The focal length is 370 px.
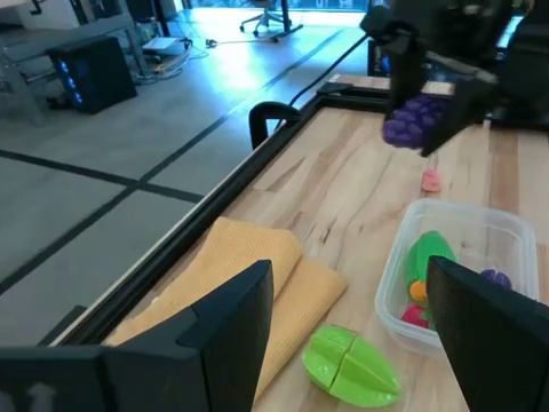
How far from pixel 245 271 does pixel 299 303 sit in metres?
0.262

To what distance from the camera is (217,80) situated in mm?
3545

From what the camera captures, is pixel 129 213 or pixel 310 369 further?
pixel 129 213

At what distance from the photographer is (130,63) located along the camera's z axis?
3785 millimetres

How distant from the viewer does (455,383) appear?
280 millimetres

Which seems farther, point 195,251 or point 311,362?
point 195,251

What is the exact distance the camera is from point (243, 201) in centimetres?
51.7

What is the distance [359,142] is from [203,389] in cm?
59.0

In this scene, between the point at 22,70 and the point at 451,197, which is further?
the point at 22,70

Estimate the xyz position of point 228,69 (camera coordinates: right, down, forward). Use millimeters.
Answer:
(-455, -1374, 3802)

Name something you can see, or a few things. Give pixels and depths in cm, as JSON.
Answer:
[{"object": "tub", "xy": [512, 238], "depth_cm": 34.9}]

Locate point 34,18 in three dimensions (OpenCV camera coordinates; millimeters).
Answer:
(-2254, -1772, 3762)

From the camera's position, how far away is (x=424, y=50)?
318 mm

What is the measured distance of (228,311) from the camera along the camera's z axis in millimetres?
73

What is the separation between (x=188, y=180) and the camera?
7.158 ft

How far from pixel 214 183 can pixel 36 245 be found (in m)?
0.887

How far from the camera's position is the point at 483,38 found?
270mm

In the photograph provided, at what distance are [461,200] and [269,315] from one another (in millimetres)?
437
